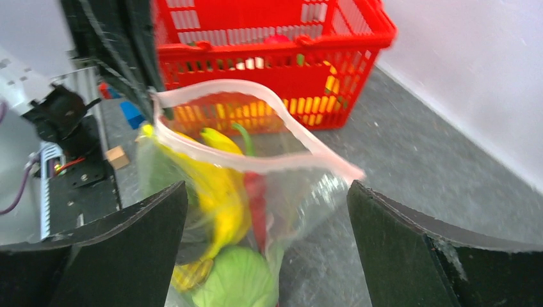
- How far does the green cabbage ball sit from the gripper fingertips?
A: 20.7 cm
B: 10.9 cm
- A
